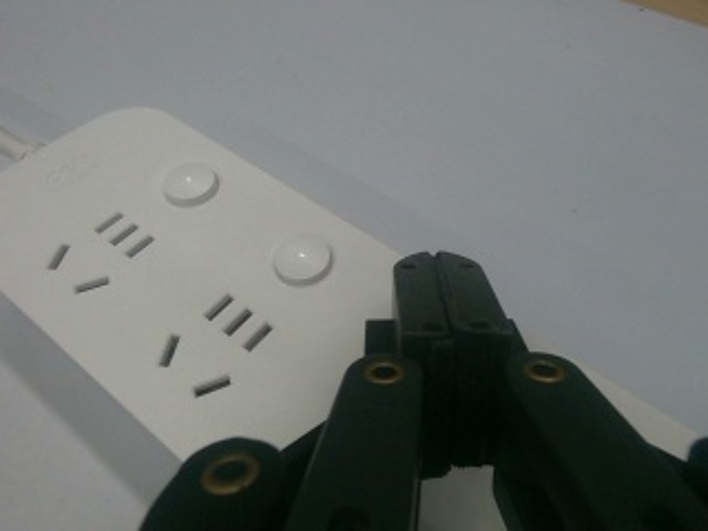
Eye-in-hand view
which one closer to camera, point (142, 206) or point (490, 321)?
Point (490, 321)
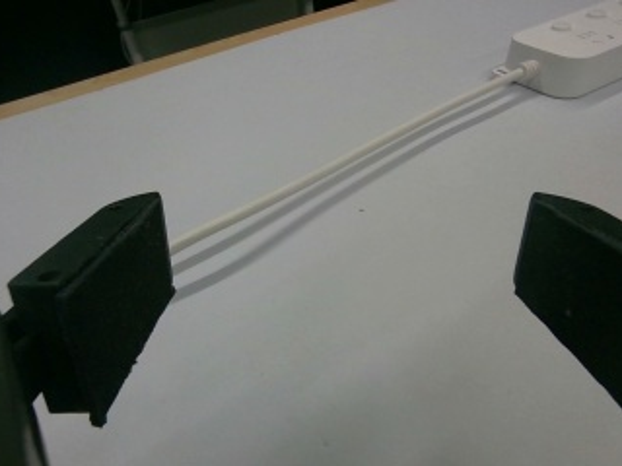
which one closer to camera, point (82, 393) or point (32, 249)?
Point (82, 393)
